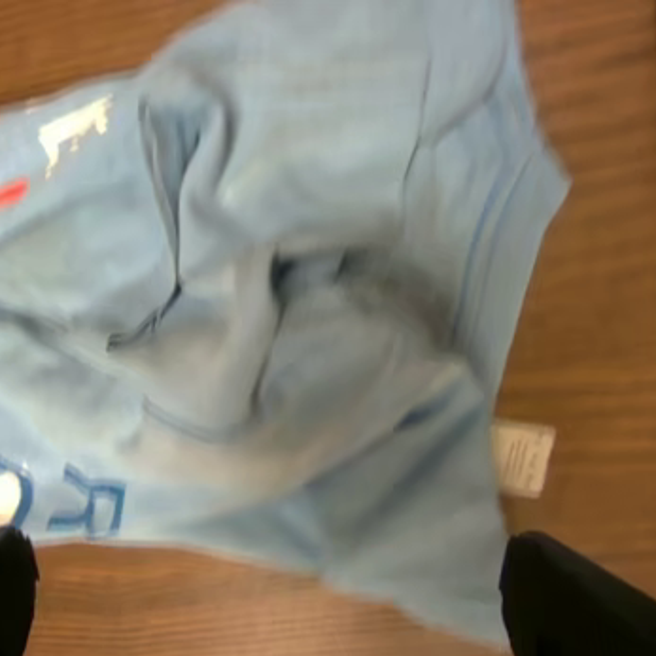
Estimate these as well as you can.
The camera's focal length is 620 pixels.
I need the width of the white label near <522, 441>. 2.0 centimetres
